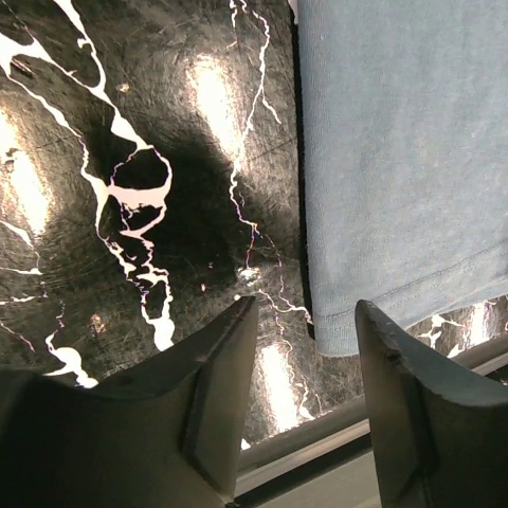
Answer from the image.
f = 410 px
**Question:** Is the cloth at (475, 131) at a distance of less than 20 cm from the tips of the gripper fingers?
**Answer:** Yes

